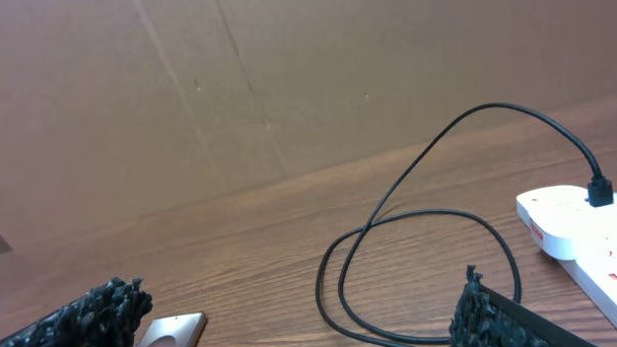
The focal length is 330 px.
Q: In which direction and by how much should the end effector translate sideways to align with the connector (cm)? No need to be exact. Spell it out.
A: right twenty-three centimetres
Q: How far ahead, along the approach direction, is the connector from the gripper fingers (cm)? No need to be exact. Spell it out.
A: fifteen centimetres
